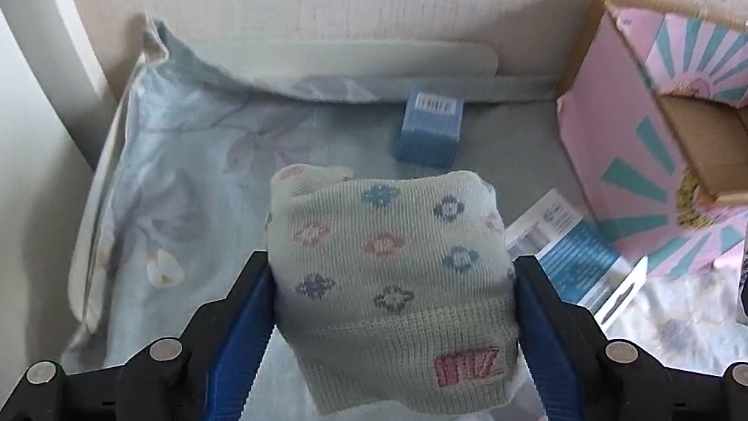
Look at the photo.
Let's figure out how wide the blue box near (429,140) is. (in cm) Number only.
4.0
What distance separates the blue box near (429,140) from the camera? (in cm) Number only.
31.3
